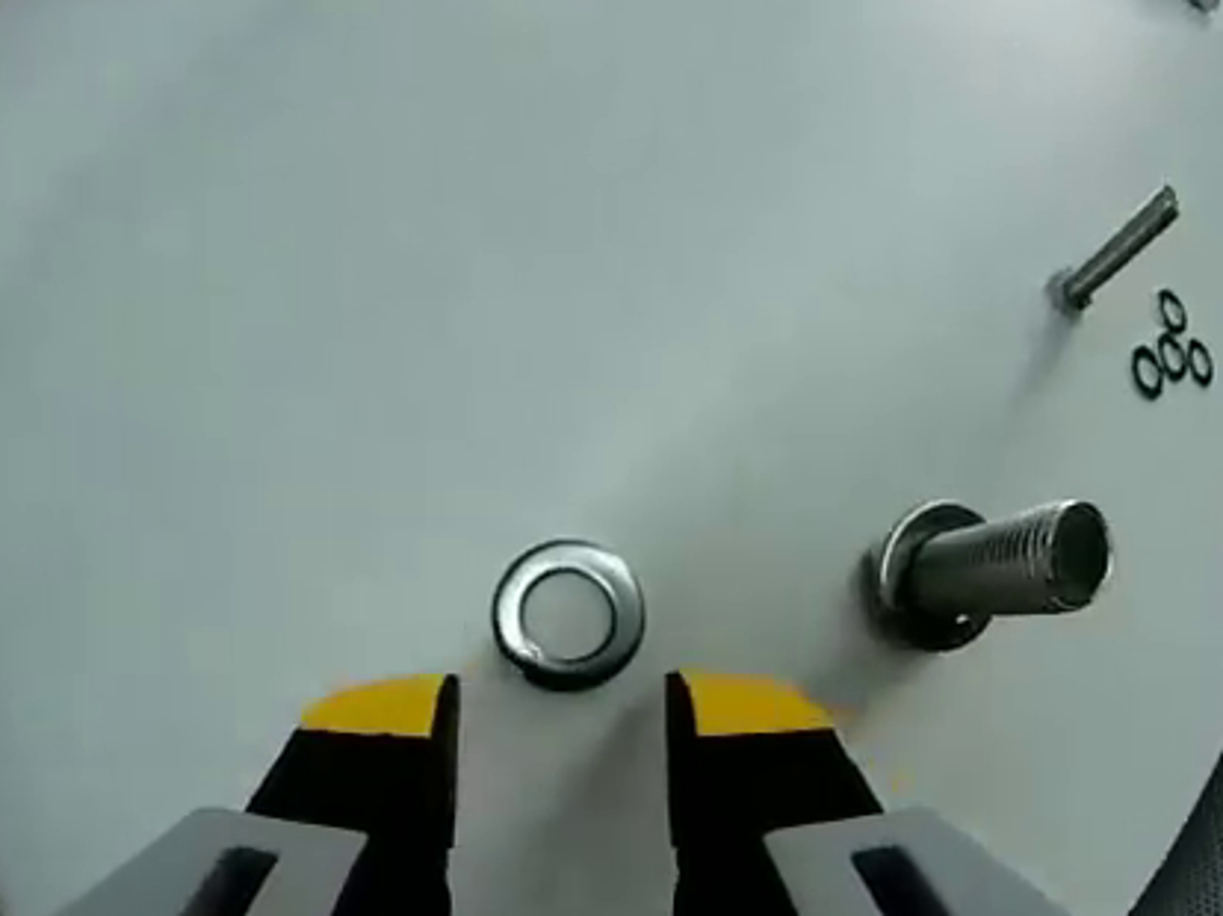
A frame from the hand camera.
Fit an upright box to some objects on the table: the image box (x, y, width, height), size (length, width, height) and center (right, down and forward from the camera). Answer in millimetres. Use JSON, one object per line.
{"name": "large metal bolt", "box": [869, 499, 245, 151], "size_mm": [33, 27, 68], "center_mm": [73, 25, 114]}

